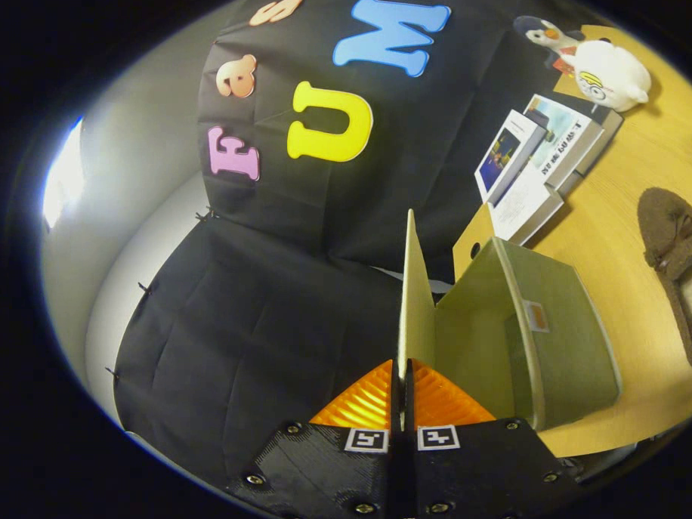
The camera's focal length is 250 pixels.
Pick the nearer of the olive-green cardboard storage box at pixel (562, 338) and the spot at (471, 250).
the olive-green cardboard storage box at pixel (562, 338)
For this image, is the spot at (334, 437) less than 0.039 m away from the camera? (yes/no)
no
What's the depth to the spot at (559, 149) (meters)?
0.247 m
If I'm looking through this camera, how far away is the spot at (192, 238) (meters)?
1.069 m
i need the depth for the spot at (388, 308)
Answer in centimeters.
96.9 cm
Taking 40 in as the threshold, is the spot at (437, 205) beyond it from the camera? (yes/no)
no
